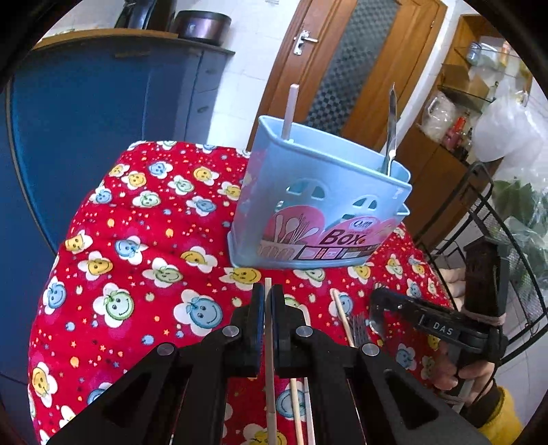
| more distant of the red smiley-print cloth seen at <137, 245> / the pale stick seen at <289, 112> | red smiley-print cloth |
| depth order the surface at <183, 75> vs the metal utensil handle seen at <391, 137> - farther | surface at <183, 75> |
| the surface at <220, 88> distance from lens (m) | 1.092 |
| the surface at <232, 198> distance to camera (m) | 0.292 |
